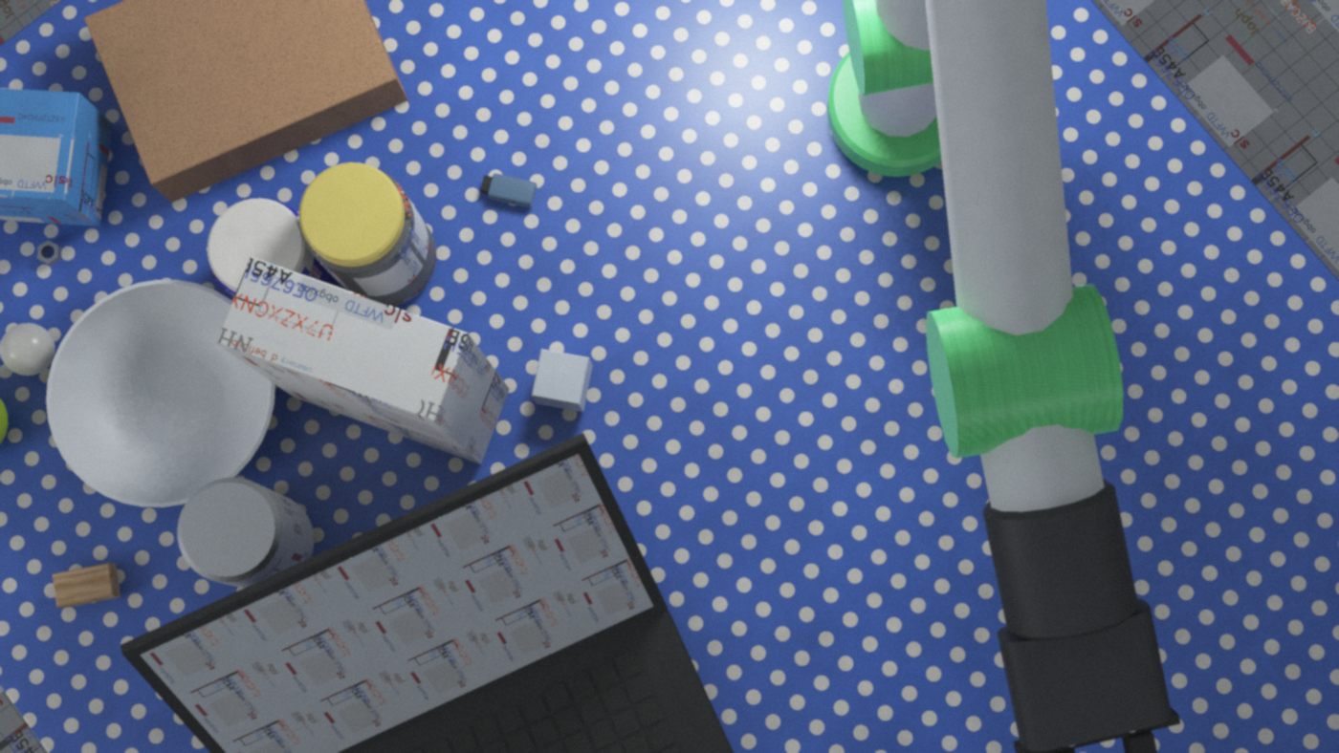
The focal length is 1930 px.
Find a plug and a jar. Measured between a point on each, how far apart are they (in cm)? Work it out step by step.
Plug: at (509, 189), depth ≈ 148.3 cm
Jar: at (367, 233), depth ≈ 134.8 cm
Offset across the image ≈ 9.8 cm
Depth offset = 148.3 - 134.8 = 13.5 cm
Straight-line distance = sqrt(offset across the image^2 + depth offset^2) = sqrt(9.8^2 + 13.5^2) = 16.7 cm
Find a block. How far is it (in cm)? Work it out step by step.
Pixel: (561, 380)
Edges: (556, 406), (567, 354)
Apparent size = sqrt((567 - 556)^2 + (406 - 354)^2) = 53 px
Physical size ≈ 4.0 cm
Depth = focal length * physical size / apparent size = 1930 * 4.0 / 53 = 145.7 cm
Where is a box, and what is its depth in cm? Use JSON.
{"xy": [364, 359], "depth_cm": 125.0}
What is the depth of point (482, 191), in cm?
148.7
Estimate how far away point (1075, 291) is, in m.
1.032
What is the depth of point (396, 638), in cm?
134.5
